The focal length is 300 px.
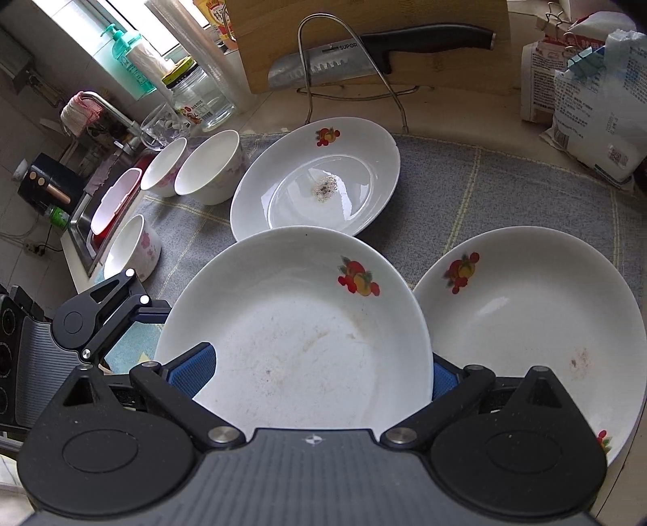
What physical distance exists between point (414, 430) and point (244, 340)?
131 mm

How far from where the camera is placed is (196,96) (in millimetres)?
456

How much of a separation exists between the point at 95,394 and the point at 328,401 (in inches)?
4.16

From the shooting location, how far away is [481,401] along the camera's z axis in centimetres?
7.4

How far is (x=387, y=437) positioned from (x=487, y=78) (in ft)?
0.946

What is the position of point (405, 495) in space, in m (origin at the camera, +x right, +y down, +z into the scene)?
(0.015, 0.037, 0.039)

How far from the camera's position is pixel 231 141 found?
0.363 m

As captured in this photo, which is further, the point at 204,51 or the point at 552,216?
the point at 204,51

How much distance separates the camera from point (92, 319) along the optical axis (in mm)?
172

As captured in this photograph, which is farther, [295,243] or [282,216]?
[282,216]

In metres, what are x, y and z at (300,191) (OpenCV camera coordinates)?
(-0.015, -0.089, 0.313)

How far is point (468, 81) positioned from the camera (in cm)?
20.9

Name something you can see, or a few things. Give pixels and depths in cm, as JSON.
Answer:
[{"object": "cleaver", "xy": [344, 57], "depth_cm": 25.8}, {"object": "sink", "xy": [85, 217], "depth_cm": 90.3}]

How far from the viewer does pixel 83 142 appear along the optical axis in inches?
43.22

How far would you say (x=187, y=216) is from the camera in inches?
15.88

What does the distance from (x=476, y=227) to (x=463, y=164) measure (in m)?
0.074

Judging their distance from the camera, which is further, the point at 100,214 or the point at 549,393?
the point at 100,214

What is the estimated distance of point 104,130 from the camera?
0.925 metres
